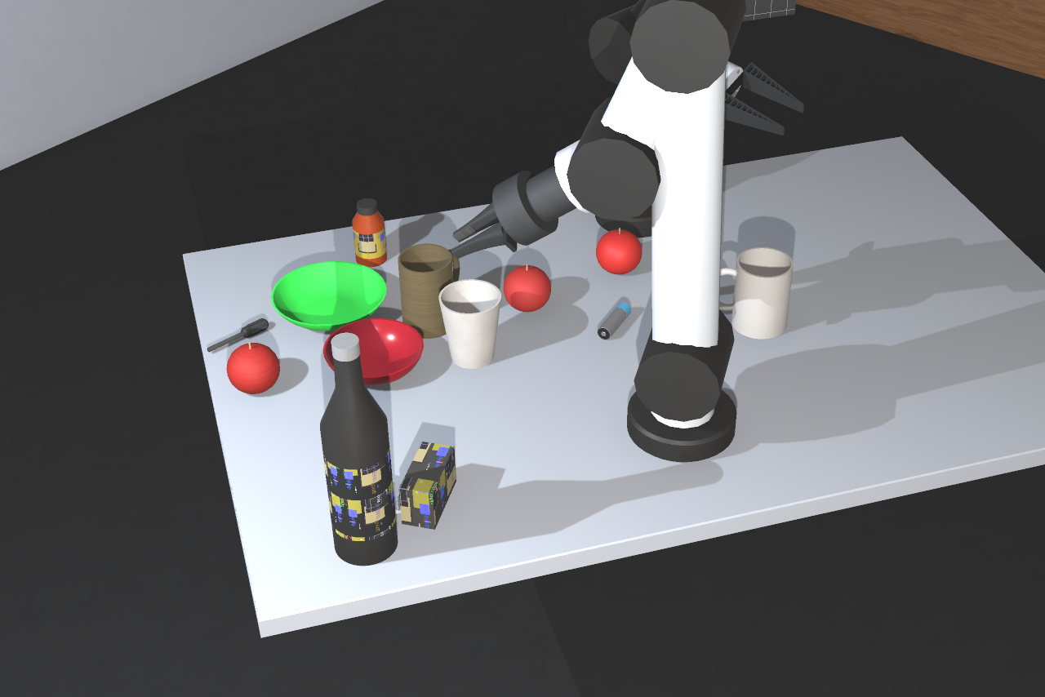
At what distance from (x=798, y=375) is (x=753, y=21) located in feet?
10.057

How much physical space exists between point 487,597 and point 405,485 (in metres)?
1.080

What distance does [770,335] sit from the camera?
212.0 cm

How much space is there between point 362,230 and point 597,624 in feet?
3.085

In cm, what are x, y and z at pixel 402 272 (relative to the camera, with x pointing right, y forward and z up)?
(-16.6, 208.5, 10.6)

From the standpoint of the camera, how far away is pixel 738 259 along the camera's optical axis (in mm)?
2097

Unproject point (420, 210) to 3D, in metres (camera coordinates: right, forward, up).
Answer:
(-0.271, 3.965, 0.366)

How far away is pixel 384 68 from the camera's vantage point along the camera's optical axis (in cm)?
465.3

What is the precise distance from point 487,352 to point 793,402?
16.51 inches

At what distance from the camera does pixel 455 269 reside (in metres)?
2.173

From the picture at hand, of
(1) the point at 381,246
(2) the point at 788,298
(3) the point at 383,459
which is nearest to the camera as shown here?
(3) the point at 383,459

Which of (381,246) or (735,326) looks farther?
(381,246)

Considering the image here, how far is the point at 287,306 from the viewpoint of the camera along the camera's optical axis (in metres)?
2.180

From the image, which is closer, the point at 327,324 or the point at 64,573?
the point at 327,324

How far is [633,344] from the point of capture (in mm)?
2117

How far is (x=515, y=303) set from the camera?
7.069 feet

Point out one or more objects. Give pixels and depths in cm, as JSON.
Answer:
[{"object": "bowl", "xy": [382, 348], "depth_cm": 210.5}, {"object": "mug", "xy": [760, 292], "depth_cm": 207.6}]

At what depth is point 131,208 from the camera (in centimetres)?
399.4
